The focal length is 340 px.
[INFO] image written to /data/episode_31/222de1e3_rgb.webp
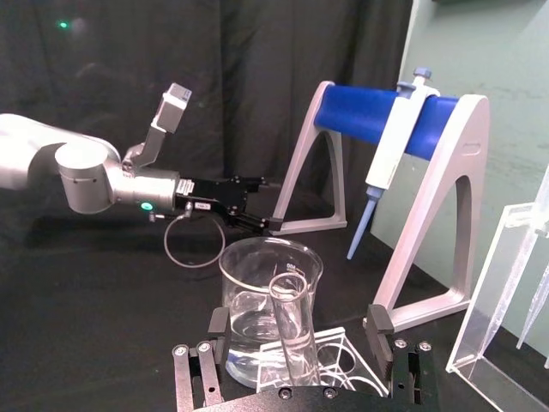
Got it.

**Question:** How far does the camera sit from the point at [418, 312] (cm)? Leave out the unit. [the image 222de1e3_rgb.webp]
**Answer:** 43.6

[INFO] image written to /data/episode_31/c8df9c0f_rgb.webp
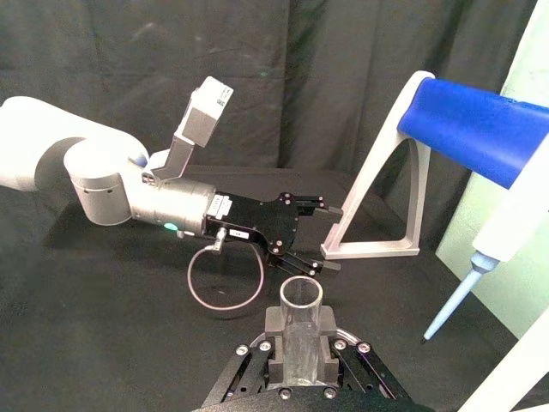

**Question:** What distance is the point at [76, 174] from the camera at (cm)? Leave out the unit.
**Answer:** 33.1

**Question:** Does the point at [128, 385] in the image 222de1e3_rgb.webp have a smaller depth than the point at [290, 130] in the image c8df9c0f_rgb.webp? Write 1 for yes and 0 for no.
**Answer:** 1

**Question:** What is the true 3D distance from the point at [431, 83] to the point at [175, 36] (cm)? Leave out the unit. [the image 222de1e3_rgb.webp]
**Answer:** 64.0

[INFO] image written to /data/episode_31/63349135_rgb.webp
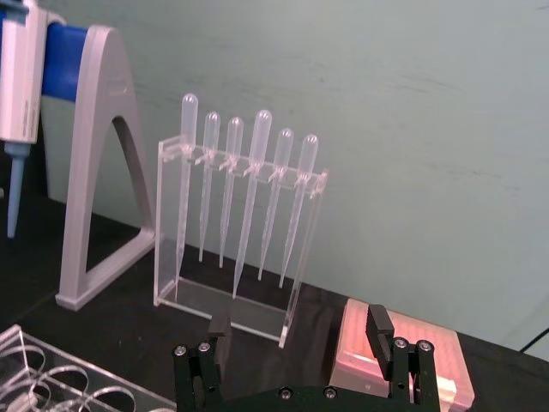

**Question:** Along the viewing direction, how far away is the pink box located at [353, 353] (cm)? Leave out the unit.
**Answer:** 29.5

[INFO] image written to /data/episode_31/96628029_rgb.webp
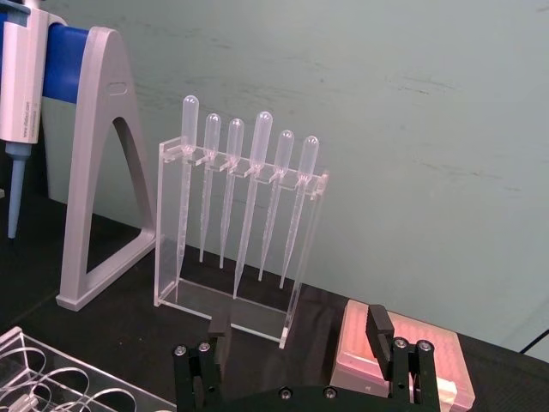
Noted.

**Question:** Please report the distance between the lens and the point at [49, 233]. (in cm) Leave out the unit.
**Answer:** 48.5

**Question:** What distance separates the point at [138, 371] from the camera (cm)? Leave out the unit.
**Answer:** 31.1

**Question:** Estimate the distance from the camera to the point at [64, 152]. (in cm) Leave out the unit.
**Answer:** 89.8

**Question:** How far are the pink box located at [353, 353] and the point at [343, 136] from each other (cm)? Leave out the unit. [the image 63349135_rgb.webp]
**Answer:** 45.5

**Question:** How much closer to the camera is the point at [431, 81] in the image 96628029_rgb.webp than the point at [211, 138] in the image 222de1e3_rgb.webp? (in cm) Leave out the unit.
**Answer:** 31.7

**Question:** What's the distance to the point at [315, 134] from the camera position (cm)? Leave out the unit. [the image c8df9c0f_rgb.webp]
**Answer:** 81.5

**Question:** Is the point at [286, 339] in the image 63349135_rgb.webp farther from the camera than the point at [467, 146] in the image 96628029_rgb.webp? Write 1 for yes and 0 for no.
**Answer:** 0

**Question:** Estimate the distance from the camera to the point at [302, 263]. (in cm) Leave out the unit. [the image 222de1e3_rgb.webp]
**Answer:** 33.8

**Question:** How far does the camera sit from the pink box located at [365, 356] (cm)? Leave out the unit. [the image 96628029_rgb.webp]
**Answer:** 29.5

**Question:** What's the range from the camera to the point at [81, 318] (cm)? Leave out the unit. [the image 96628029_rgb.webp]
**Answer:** 36.2

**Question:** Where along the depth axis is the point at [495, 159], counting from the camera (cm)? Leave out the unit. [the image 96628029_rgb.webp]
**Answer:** 59.5

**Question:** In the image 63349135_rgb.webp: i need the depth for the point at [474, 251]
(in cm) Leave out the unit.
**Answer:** 67.0

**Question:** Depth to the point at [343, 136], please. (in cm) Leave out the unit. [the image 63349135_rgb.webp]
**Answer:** 65.8

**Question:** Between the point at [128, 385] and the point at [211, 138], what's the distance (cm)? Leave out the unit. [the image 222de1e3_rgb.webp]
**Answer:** 67.4

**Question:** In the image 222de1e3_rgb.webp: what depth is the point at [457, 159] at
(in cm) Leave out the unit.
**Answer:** 34.3

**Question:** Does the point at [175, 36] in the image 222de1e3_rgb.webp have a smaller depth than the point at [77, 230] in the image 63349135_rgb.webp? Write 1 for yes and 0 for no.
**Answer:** 0

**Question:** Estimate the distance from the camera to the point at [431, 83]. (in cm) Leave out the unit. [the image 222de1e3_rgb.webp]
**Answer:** 86.0

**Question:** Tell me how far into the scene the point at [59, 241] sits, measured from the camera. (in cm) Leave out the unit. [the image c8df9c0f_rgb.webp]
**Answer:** 47.9

